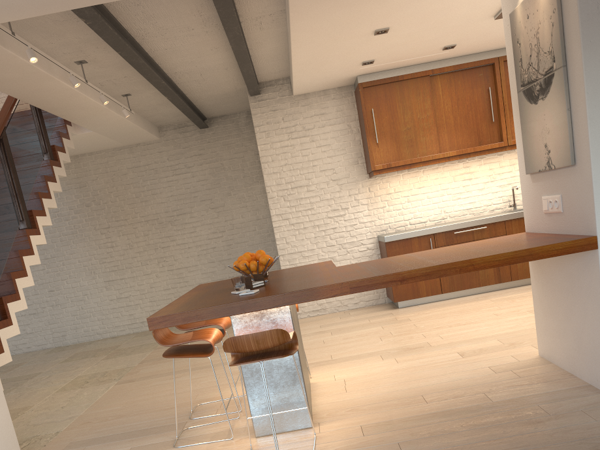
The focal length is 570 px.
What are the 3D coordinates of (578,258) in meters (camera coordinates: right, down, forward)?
(1.64, 0.19, 3.34)

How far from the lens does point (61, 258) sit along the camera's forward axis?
913cm

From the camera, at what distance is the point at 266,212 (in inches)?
359

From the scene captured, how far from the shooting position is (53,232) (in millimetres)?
9119

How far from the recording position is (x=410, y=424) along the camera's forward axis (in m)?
3.20

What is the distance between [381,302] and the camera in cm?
758

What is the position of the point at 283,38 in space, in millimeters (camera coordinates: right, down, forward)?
(-157, -1792, 6014)

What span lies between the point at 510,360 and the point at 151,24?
391 centimetres

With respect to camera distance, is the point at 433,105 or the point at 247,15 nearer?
the point at 247,15

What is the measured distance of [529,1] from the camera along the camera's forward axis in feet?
11.8

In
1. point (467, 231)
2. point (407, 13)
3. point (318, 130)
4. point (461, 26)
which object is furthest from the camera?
point (318, 130)

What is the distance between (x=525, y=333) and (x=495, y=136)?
313 centimetres

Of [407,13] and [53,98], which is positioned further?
[53,98]

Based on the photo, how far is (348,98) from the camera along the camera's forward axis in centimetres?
756

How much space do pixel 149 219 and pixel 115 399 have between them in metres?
4.43

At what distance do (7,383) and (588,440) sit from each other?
656cm

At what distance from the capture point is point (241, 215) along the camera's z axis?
9.12 meters

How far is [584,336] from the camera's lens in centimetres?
335

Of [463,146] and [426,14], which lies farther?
[463,146]

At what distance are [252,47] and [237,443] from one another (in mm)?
4117

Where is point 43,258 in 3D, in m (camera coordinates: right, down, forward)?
(-4.06, 0.55, 9.12)

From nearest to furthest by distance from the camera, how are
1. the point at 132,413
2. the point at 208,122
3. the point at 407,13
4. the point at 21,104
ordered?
the point at 132,413
the point at 407,13
the point at 21,104
the point at 208,122

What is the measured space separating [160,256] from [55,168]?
8.85 feet
